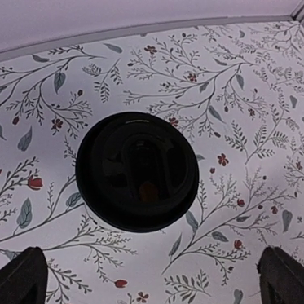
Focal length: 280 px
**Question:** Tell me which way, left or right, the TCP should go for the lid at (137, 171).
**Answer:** Left.

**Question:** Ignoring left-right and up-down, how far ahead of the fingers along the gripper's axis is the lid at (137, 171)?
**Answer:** 8.6 cm.

